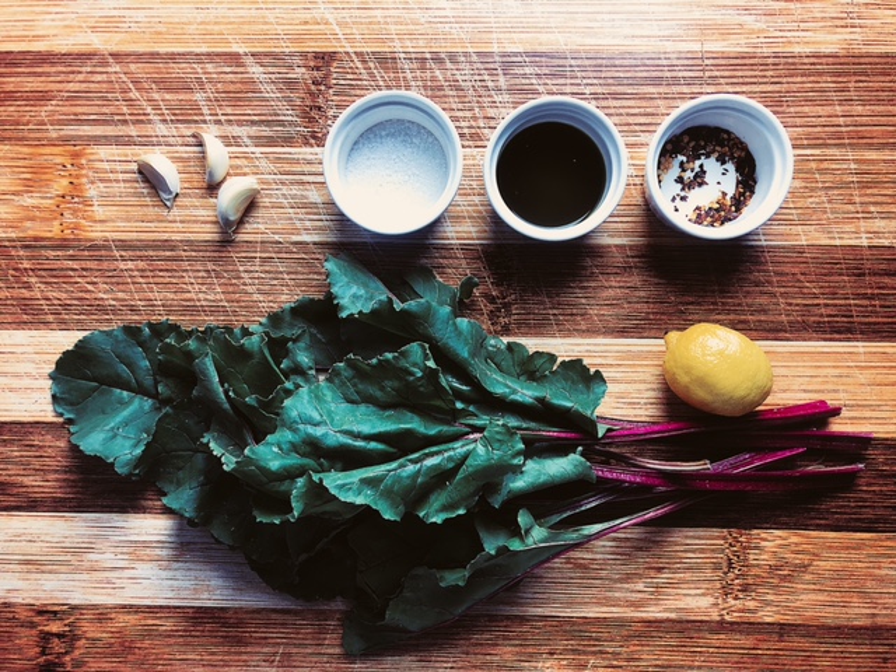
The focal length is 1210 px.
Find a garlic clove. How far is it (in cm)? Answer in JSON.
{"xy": [235, 200], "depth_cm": 65.9}
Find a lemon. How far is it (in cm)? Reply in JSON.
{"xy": [717, 370], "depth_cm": 62.1}
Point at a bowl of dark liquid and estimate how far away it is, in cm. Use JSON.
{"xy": [555, 168], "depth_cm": 64.7}
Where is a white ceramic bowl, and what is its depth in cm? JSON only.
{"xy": [758, 144], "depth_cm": 64.9}
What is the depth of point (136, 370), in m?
0.64
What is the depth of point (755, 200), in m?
0.65
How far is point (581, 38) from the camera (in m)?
0.67
